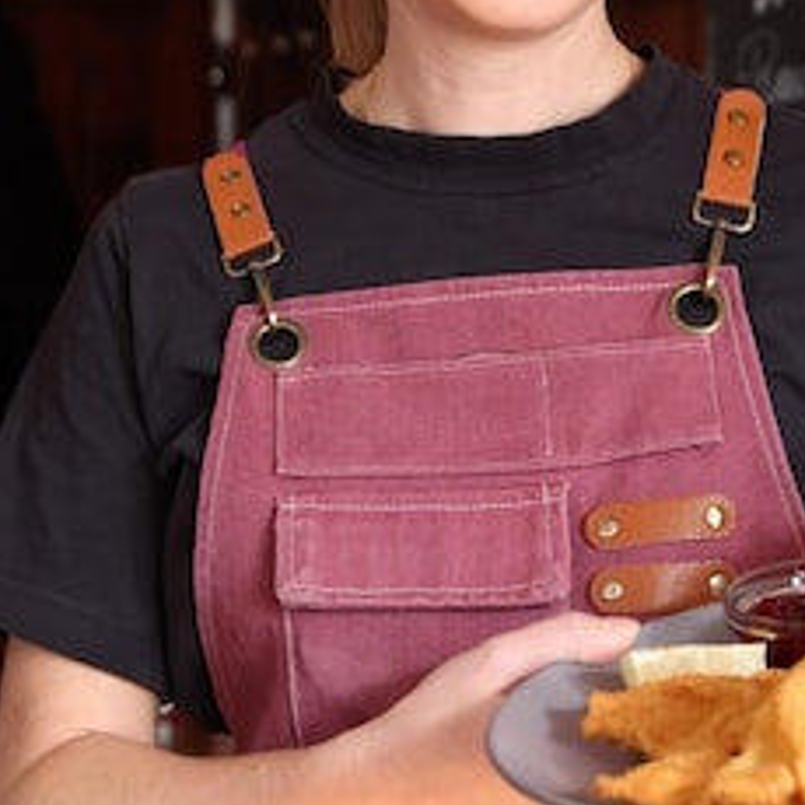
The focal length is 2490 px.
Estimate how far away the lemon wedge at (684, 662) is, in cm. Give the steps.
Opposite edges: (618, 669), (766, 655)
Physical size ≈ 7.2 cm
Size in pixels = sqrt((766 - 618)^2 + (669 - 655)^2) = 149 px
Distance = focal length * physical size / size in pixels = 2490 * 7.2 / 149 = 120.3 cm
